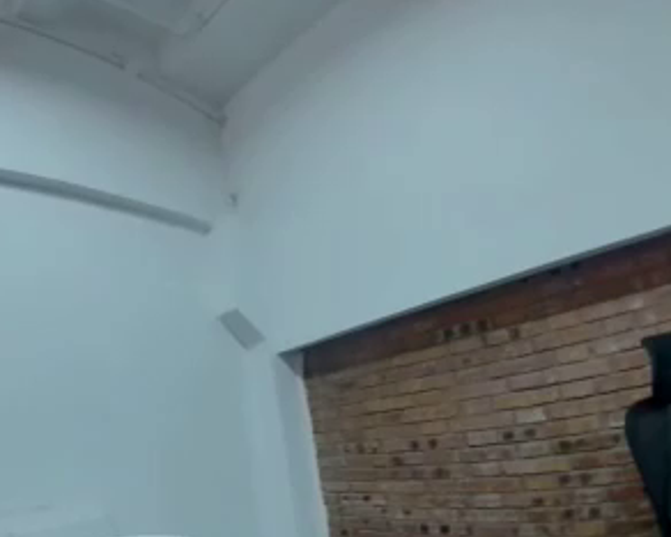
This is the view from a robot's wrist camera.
Could you figure out which of pixel x=506, y=340 and pixel x=109, y=95 is farther away?
[A] pixel x=109, y=95 [B] pixel x=506, y=340
Answer: A
Could you figure out which of pixel x=283, y=74 and pixel x=329, y=271 is farther away?
[A] pixel x=283, y=74 [B] pixel x=329, y=271
Answer: A
Could you figure out which of pixel x=168, y=285 and pixel x=187, y=159 is farther away?
[A] pixel x=187, y=159 [B] pixel x=168, y=285
Answer: A
Guess how far pixel x=33, y=95 is from the lens.
[A] 1.16m [B] 0.72m [C] 0.45m
Answer: A
Taking depth into account, what's the distance between pixel x=283, y=74 and pixel x=109, y=95?
[A] 2.43m [B] 0.96m [C] 1.53m
Answer: B
